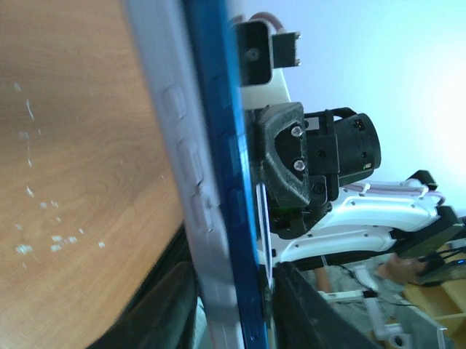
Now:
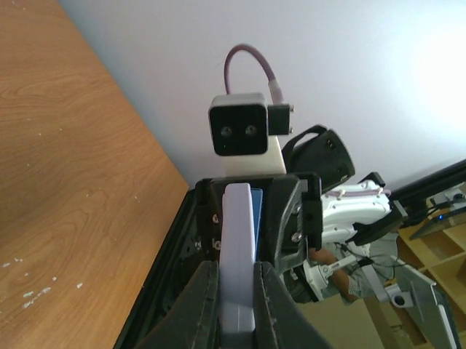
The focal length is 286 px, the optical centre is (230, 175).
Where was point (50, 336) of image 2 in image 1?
[68, 283]
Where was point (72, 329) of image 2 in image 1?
[88, 284]
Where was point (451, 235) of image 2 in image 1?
[451, 291]
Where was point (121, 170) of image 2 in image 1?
[154, 148]
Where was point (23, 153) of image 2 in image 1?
[75, 106]
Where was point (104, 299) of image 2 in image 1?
[119, 264]
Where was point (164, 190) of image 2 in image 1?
hidden
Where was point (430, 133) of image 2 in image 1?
[461, 176]
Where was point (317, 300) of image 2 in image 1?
hidden
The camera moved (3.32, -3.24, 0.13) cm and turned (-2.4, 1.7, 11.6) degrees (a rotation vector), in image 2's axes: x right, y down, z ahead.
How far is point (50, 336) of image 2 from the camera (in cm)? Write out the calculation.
In image 1: (68, 283)
Lens distortion: small
With the camera's turn undone = (68, 283) rotated by (2.4, -1.7, -11.6) degrees = (84, 302)
Shift in x = 84 - 50 = 34 px
Pixels from centre = 84 - 230 = -146 px
Depth = (focal length * move right - pixels from centre * move ahead) / shift = (286 * 3.32 - (-146) * 0.13) / 34 = (949.52 - (-18.98)) / 34 = 968.5 / 34 = 28.5 cm
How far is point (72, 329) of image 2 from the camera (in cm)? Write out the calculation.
In image 1: (88, 284)
Lens distortion: small
With the camera's turn undone = (88, 284) rotated by (2.4, -1.7, -11.6) degrees = (104, 299)
Shift in x = 104 - 72 = 32 px
Pixels from centre = 104 - 230 = -126 px
Depth = (focal length * move right - pixels from centre * move ahead) / shift = (286 * 3.32 - (-126) * 0.13) / 32 = (949.52 - (-16.38)) / 32 = 965.9 / 32 = 30.2 cm
